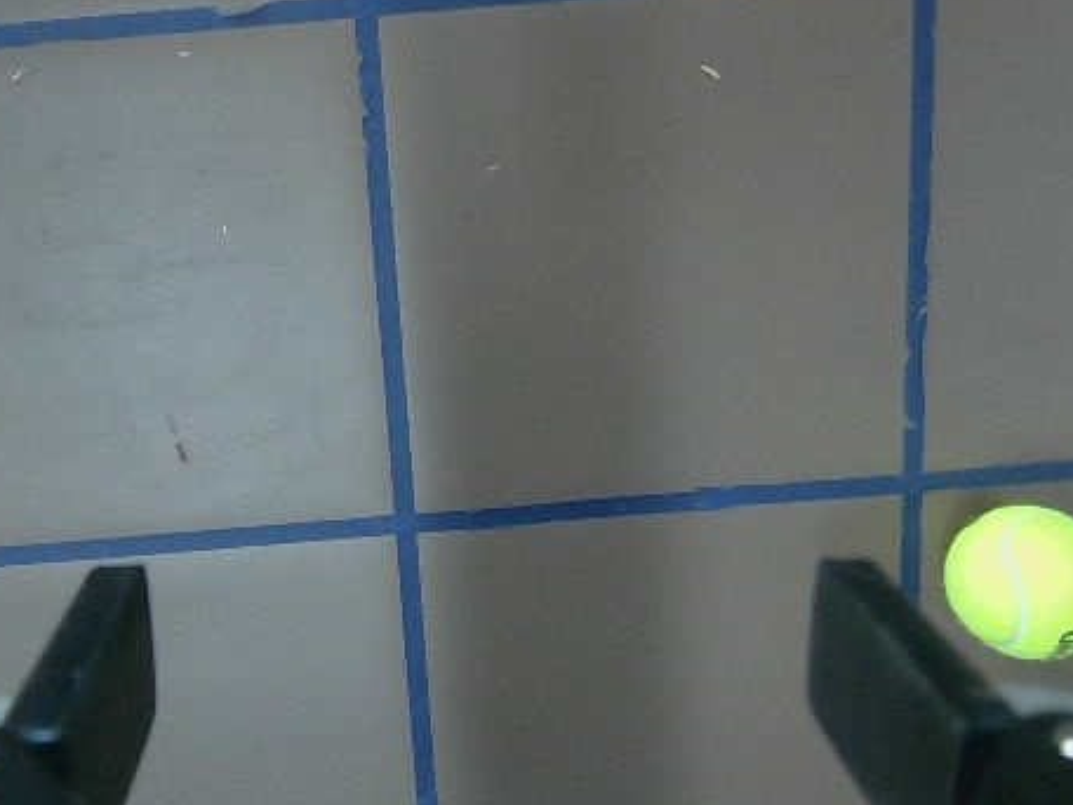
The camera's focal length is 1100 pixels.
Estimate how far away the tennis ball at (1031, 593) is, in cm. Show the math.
Real span ≈ 6.5 cm
Edges: (1031, 507), (1031, 657)
Apparent span = 657 - 507 = 150 px
Depth = focal length × real span / apparent span = 1100 × 6.5 / 150 = 47.7 cm
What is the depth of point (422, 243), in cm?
49.3
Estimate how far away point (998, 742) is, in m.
0.105
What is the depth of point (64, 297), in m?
0.498
